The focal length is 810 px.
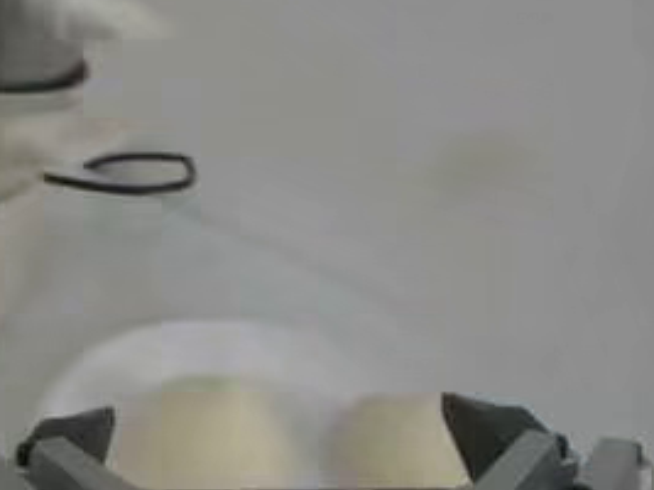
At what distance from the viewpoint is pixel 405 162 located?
2.148 ft

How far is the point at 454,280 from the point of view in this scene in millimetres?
666

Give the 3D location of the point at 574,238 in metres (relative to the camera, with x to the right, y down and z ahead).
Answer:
(0.188, -0.005, 0.641)

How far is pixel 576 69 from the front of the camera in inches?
24.20

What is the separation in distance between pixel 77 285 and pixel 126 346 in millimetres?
78

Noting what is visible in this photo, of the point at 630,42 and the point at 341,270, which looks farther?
the point at 341,270

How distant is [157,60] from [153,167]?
9.2 cm

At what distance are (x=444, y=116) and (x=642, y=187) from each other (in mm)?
155

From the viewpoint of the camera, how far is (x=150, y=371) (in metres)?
0.432

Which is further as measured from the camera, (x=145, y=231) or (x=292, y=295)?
(x=292, y=295)

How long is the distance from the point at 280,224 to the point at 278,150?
0.062 m

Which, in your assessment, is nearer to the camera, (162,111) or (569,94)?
(569,94)

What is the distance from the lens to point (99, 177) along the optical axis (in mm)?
625

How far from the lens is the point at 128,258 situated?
21.93 inches

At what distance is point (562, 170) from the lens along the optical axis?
632mm

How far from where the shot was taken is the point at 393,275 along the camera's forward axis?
2.212ft

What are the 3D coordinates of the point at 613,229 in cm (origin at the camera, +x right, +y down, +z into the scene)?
(21.4, -1.2, 63.3)
